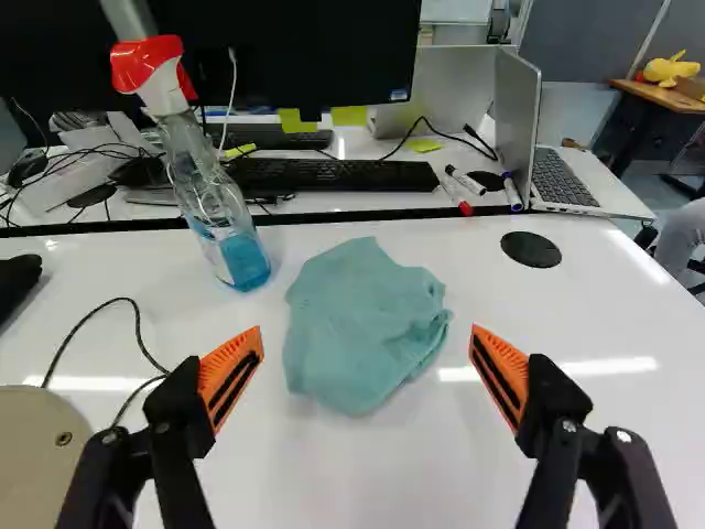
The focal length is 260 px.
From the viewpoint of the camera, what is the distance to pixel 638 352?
11.91 inches

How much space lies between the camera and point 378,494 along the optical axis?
217 millimetres

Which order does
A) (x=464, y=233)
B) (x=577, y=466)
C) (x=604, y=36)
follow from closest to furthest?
(x=577, y=466), (x=464, y=233), (x=604, y=36)

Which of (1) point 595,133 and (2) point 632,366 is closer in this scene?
(2) point 632,366

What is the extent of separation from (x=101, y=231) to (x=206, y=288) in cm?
29.5

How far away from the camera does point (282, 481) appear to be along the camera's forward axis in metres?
0.223

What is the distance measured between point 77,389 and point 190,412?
293 mm

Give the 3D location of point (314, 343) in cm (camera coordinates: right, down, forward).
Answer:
(-4.9, 7.1, 27.4)

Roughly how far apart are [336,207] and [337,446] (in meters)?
0.392

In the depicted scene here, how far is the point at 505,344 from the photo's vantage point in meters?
0.149

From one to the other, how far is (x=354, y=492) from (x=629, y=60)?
2.710 metres

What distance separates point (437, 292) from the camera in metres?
0.340

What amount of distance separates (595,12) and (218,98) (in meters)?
2.197

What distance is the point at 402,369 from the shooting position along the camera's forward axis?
268 millimetres

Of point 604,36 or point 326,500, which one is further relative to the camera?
point 604,36

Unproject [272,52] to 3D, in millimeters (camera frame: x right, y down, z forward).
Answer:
(-140, -352, 410)

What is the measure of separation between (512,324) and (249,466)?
0.325 m

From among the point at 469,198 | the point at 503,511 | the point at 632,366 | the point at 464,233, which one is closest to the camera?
the point at 503,511

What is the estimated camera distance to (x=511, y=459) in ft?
0.765

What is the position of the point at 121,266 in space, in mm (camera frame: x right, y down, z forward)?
(-374, -14, 406)

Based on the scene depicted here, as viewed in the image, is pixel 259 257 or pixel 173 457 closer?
pixel 173 457

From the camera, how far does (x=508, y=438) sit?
0.245 meters

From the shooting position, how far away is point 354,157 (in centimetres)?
66.2
